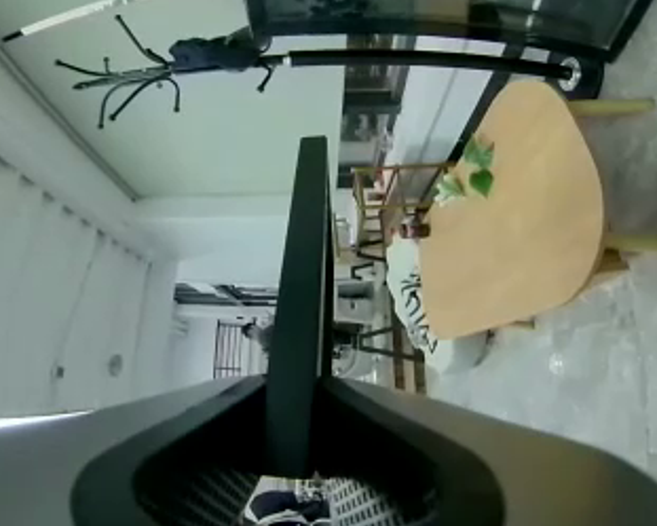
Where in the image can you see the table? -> column 537, row 199
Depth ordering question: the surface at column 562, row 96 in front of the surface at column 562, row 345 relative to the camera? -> Yes.
